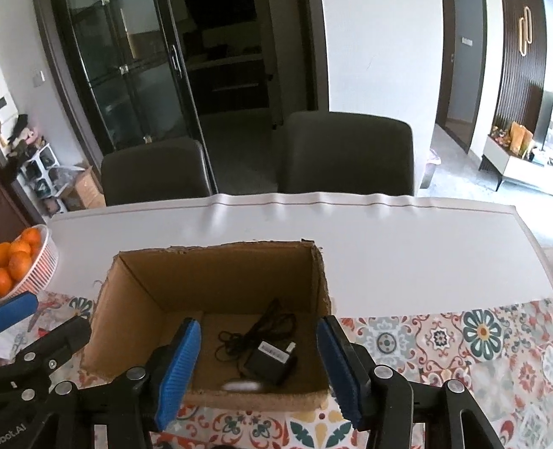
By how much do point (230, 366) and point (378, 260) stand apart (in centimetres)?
29.6

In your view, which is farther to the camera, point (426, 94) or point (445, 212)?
point (426, 94)

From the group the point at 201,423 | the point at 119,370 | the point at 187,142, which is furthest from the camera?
the point at 187,142

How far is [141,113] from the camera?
136.9cm

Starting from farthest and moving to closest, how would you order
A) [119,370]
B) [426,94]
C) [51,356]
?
1. [426,94]
2. [119,370]
3. [51,356]

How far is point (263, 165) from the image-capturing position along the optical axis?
209.8 centimetres

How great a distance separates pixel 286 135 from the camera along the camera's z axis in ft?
2.302

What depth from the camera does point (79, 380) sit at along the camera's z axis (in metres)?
0.280

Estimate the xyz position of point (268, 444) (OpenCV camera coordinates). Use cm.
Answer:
(-0.5, 26.0, 22.9)

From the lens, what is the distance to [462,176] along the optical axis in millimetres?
1952

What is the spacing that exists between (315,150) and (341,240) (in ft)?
1.078

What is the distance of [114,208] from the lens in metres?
0.626

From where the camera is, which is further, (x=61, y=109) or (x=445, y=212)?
(x=61, y=109)

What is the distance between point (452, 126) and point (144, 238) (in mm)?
3794

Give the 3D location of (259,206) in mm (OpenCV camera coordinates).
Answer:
(-36, -39, 559)

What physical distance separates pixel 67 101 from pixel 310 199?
167.5 cm

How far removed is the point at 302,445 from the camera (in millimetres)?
226

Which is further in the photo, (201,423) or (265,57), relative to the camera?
(265,57)

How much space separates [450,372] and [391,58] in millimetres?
1285

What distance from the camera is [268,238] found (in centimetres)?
48.5

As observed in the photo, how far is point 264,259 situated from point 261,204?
0.302m

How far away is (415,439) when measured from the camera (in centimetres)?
20.6

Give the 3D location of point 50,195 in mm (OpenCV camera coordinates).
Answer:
(-1610, -272, 1347)
